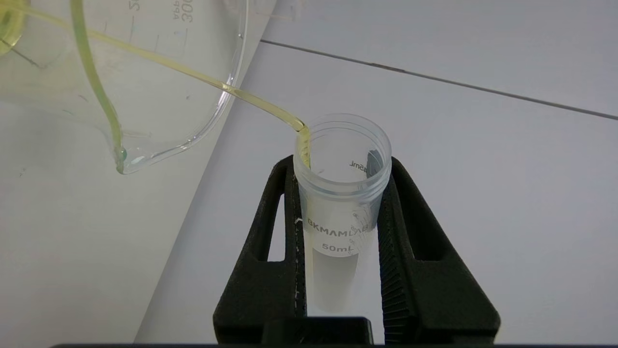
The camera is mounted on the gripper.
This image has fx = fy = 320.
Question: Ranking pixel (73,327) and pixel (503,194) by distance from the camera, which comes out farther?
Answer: pixel (503,194)

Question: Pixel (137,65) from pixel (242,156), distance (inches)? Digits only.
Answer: 6.9

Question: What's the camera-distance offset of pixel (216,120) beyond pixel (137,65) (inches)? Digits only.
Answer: 5.6

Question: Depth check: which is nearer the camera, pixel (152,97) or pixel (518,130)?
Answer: pixel (152,97)

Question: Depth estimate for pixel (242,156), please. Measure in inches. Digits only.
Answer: 14.9

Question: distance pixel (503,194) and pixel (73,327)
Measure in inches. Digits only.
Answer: 16.3

